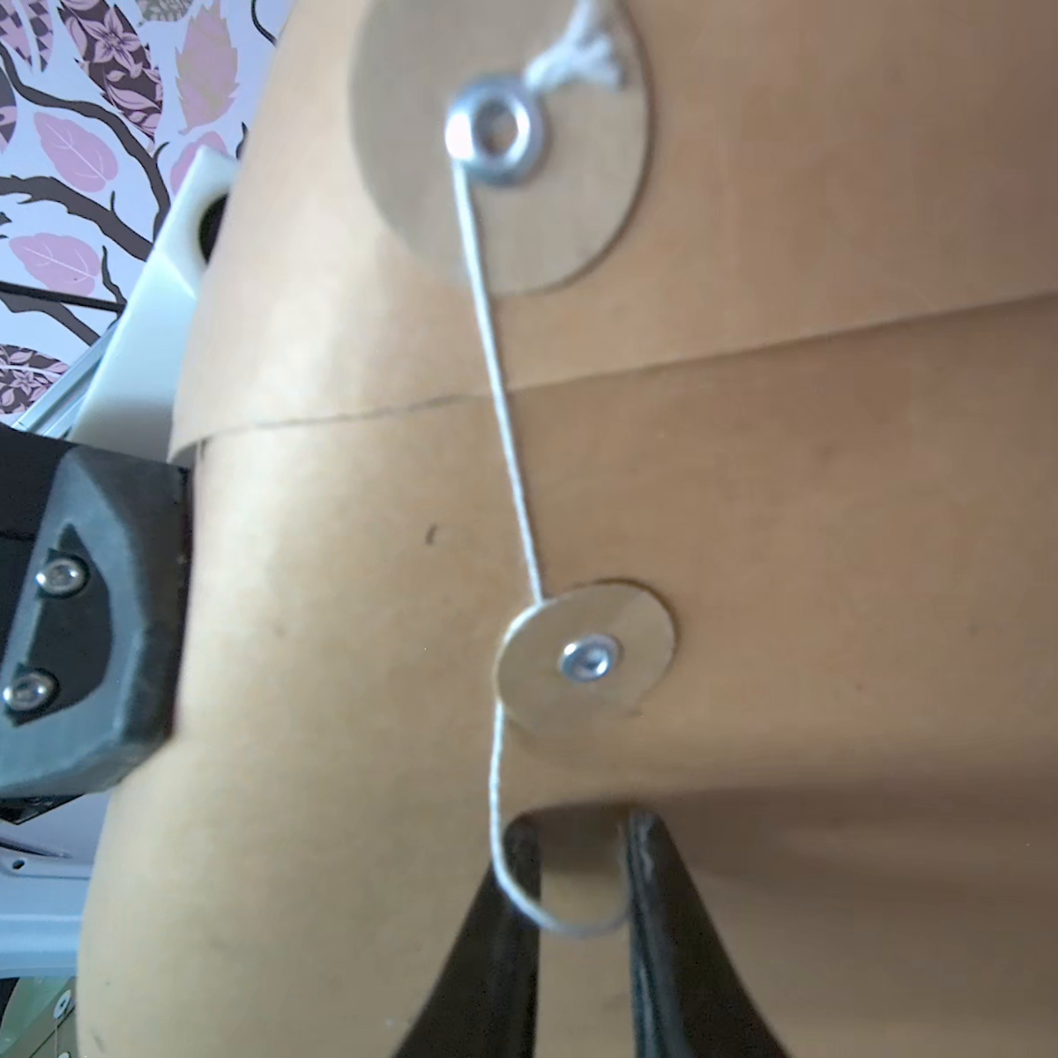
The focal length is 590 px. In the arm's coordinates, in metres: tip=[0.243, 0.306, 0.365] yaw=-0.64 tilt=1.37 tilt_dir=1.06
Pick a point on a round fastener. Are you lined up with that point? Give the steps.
Round fastener: at (33, 689)
Spot straight below the gripper: (583, 847)
Offset right in the picture ≈ -0.089 m
Offset up in the picture ≈ 0.025 m
Picture right, in the arm's axes = (cos(yaw), sin(yaw)) = (cos(-0.64), sin(-0.64)) = (0.802, -0.597)
Picture up, in the arm's axes = (-sin(yaw), cos(yaw)) = (0.597, 0.802)
Move = offset right × picture right + offset up × picture up = -0.089 × (0.802, -0.597) + 0.025 × (0.597, 0.802) = (-0.056, 0.073) m
Target = tip + move = (0.243, 0.306) + (-0.056, 0.073) = (0.187, 0.379) m
Length of the move = √((-0.056)² + 0.073²) = 0.092 m
Lined up (within 0.02 m)? 0.092 ≥ 0.02, so no
